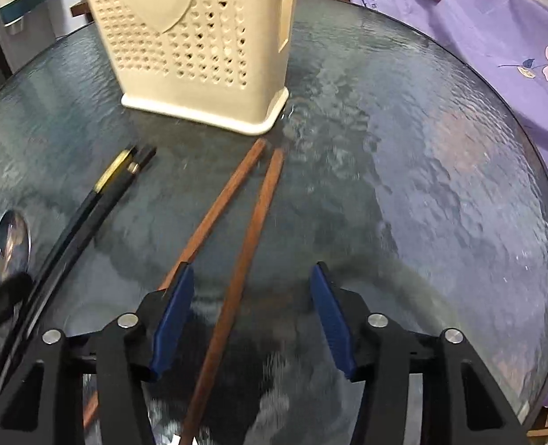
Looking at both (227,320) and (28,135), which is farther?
(28,135)

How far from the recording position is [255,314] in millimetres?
125

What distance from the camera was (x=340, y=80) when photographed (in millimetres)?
226

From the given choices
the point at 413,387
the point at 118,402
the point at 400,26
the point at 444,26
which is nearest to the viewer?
the point at 118,402

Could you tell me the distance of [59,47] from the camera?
27.6 cm

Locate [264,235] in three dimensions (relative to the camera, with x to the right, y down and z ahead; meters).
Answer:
(-0.005, 0.007, 0.145)

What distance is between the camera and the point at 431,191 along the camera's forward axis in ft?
0.553

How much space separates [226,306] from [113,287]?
0.201ft

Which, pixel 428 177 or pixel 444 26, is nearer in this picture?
pixel 428 177

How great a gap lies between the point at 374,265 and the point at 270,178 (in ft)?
0.255

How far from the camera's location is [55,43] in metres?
0.289

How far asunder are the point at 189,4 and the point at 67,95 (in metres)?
0.204

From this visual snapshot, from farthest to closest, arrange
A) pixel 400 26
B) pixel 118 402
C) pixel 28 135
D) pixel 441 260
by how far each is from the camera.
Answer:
pixel 400 26, pixel 28 135, pixel 441 260, pixel 118 402

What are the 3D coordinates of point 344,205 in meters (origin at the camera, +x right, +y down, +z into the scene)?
(0.042, -0.010, 0.158)

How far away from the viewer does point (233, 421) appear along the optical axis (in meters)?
0.098

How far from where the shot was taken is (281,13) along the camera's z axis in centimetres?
11.5

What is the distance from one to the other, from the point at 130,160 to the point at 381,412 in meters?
0.180

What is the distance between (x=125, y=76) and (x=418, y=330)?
260 millimetres

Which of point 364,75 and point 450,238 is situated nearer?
point 450,238

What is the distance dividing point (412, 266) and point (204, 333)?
0.116 m

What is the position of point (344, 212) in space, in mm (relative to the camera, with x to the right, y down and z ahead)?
(41, -5, 156)

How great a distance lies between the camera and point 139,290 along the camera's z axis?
0.406ft

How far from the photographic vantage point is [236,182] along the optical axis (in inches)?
6.23
